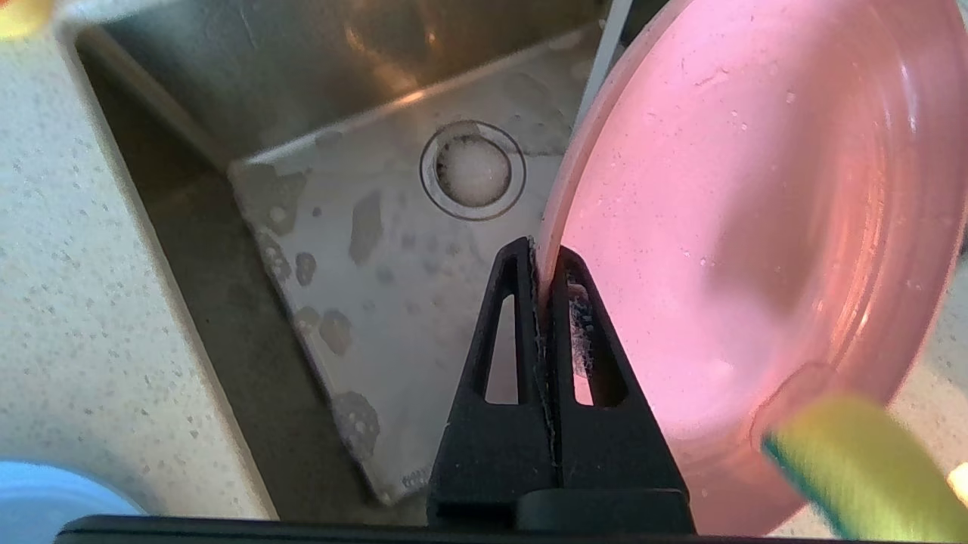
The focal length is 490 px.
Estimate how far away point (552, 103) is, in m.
0.581
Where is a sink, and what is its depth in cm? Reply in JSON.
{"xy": [363, 227], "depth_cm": 51.5}
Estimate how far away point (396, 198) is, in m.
0.528
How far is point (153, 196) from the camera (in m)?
0.316
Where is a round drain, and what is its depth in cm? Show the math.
Location: (473, 171)
Edges: (421, 170), (524, 170)
Apparent span = 524 - 421 = 103 px
True span ≈ 11.5 cm
Depth = focal length · true span / apparent span = 490 · 11.5 / 103 = 54.7 cm
